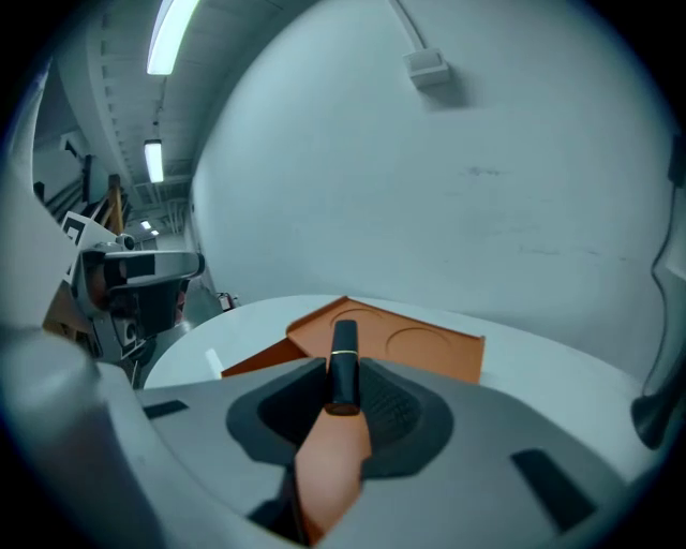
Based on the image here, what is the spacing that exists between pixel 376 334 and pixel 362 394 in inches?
4.95

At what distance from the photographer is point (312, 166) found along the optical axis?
0.462 m

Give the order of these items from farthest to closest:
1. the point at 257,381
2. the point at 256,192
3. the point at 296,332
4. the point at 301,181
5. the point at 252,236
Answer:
the point at 252,236 → the point at 256,192 → the point at 301,181 → the point at 296,332 → the point at 257,381

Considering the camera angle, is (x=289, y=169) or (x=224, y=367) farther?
(x=289, y=169)

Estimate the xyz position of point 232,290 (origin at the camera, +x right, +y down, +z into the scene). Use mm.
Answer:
(-1164, 141, 1468)

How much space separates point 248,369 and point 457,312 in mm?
438

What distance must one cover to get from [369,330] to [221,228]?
156.9 cm

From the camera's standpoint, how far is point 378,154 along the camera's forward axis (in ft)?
1.114

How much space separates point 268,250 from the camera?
76.8cm

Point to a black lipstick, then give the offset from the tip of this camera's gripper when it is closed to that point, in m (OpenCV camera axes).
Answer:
(343, 370), offset (0.006, 0.012, -0.003)

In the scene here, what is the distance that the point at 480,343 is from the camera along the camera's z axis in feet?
0.501

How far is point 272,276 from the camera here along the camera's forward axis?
32.15 inches

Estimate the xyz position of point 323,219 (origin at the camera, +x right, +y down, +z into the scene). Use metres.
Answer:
(-0.071, -0.185, 0.504)

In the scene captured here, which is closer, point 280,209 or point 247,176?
point 280,209

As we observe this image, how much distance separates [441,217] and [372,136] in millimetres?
264

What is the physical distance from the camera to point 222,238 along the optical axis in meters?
1.247

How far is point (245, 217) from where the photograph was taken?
0.831 m

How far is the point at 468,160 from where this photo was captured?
236mm
